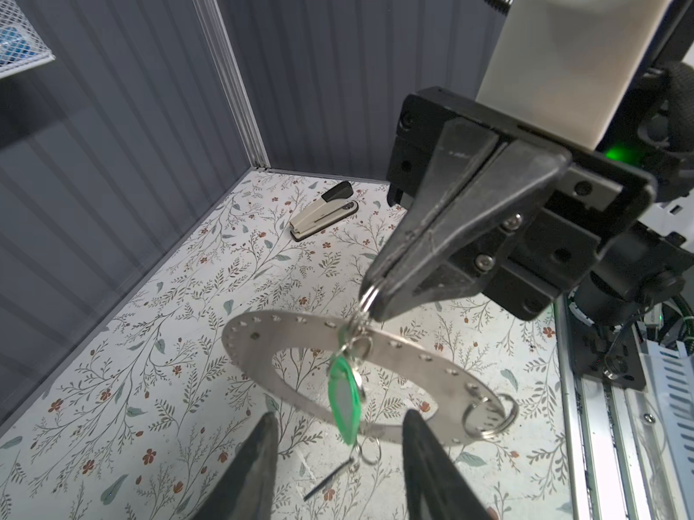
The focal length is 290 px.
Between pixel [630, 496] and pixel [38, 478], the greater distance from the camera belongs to pixel [38, 478].
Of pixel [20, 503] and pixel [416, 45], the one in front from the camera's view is pixel [20, 503].
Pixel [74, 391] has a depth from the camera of 43.3 centimetres.
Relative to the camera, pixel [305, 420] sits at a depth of 37.3 centimetres.
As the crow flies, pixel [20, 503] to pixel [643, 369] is 78.0 centimetres.
